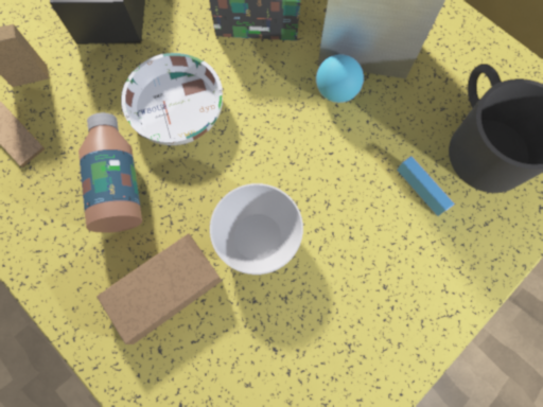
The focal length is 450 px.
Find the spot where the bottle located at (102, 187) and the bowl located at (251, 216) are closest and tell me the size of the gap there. 7.2 centimetres
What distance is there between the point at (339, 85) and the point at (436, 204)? 15.7 centimetres
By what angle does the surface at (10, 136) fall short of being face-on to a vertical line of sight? 0 degrees
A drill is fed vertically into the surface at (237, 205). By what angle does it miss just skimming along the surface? 29 degrees
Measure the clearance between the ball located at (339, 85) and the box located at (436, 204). 8.9 centimetres
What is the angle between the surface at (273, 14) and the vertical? 0 degrees
